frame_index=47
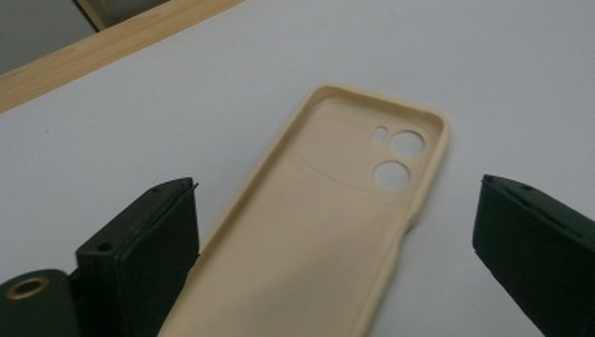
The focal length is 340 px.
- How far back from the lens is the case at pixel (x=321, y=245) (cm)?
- 15.6 centimetres
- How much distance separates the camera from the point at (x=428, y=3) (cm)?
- 24.2 centimetres
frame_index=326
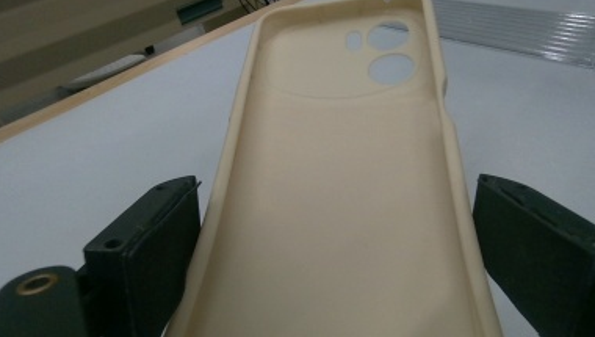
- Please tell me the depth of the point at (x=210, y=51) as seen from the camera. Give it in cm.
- 40.4 centimetres
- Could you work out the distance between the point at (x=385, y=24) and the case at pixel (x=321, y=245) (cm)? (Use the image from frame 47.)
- 16.6 centimetres
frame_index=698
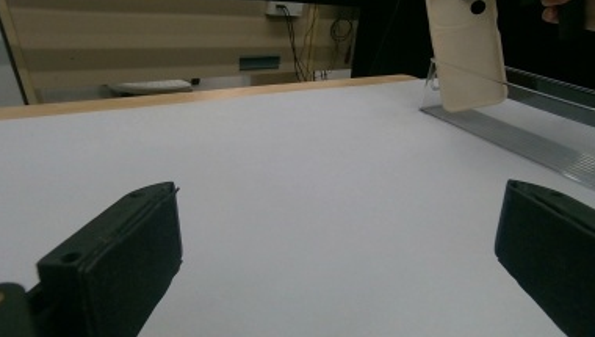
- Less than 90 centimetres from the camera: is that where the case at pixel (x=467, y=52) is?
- Yes
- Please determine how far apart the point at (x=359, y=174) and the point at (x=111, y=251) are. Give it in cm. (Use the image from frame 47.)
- 13.1 centimetres
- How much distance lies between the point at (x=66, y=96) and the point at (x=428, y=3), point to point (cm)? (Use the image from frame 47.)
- 27.0 centimetres
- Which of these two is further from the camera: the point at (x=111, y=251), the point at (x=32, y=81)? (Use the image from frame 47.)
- The point at (x=32, y=81)
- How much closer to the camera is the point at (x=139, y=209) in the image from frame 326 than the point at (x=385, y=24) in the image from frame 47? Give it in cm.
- 16.4 centimetres
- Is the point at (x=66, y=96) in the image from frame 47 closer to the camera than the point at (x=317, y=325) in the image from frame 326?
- No
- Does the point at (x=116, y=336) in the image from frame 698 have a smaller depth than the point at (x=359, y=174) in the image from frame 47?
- Yes
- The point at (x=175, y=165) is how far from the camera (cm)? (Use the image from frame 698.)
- 29.3 centimetres
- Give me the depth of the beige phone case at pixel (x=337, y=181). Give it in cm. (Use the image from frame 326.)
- 10.3 centimetres
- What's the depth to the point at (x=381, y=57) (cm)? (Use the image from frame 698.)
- 146.3 centimetres
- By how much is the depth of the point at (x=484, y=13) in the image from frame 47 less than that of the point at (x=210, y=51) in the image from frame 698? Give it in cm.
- 122.8 centimetres
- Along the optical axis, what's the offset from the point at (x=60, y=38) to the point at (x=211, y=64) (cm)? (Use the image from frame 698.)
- 33.8 centimetres
